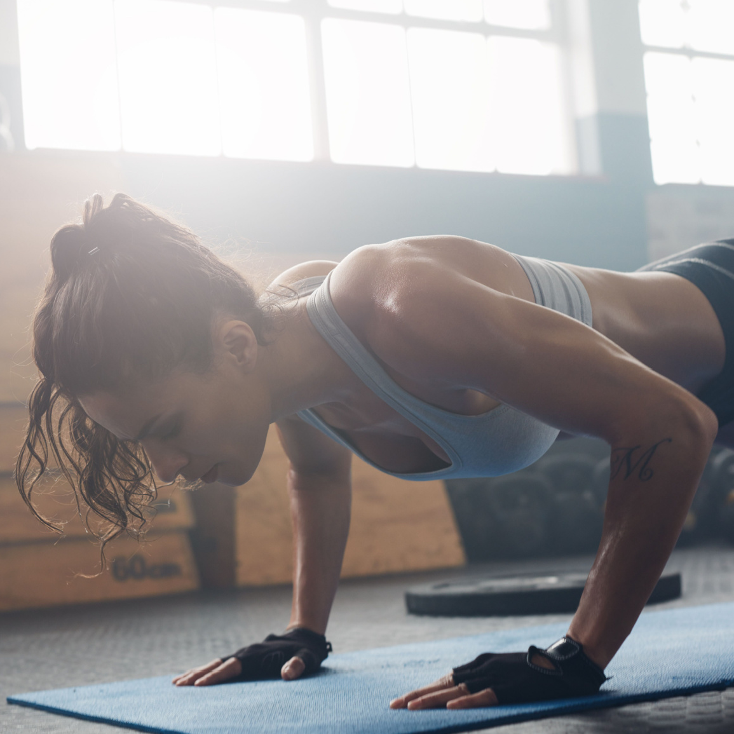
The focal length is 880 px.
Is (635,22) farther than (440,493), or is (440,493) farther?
(635,22)

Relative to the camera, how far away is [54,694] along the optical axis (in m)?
1.41

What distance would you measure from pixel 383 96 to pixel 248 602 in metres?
2.84

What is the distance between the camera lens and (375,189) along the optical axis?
14.2 feet

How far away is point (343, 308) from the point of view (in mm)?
1130

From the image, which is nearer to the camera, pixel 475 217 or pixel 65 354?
pixel 65 354

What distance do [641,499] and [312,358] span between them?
457mm

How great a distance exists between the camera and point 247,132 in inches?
170

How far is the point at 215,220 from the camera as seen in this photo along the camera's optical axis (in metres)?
3.96

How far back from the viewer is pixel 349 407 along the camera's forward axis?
129cm

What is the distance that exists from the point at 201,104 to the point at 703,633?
3463 mm

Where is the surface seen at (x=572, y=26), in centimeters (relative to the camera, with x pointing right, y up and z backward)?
(118, 195, -506)

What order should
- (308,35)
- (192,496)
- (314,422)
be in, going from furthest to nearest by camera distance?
(308,35), (192,496), (314,422)

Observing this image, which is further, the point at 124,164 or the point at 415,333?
the point at 124,164

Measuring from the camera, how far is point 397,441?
4.44 ft

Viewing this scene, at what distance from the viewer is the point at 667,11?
5314 millimetres

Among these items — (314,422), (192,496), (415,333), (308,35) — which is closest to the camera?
(415,333)

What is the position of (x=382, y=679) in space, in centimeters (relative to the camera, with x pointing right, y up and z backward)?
(2, -47, -134)

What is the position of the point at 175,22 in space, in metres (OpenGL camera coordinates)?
(-0.92, 1.65, -4.23)

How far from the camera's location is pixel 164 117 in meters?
4.13

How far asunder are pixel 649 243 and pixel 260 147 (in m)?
2.22

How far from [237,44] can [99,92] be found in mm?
735

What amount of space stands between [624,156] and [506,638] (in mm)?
3856
